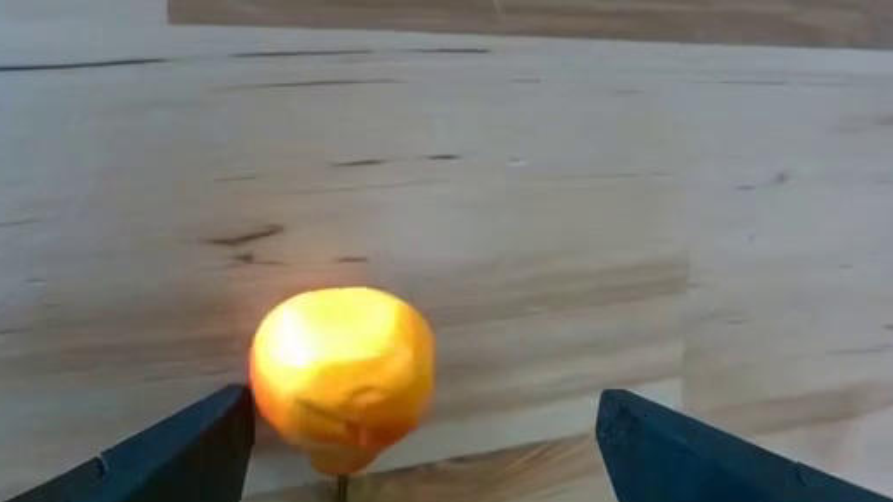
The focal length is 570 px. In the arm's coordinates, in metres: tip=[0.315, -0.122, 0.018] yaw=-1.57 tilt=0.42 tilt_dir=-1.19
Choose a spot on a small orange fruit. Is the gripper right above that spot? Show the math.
Small orange fruit: at (339, 383)
Spot straight below the gripper: (405, 403)
Error right in the picture ≈ -0.021 m
Error up in the picture ≈ 0.014 m
Picture right, in the arm's axes = (cos(yaw), sin(yaw)) = (cos(-1.57), sin(-1.57)) = (0.001, -1.000)
Picture up, in the arm's axes = (-sin(yaw), cos(yaw)) = (1.000, 0.001)
Move = error right × picture right + error up × picture up = -0.021 × (0.001, -1.000) + 0.014 × (1.000, 0.001) = (0.014, 0.021) m
Target = tip + move = (0.315, -0.122) + (0.014, 0.021) = (0.329, -0.101) m
Length of the move = √(0.014² + 0.021²) = 0.025 m
Lined up (within 0.02 m)? 0.025 ≥ 0.02, so no
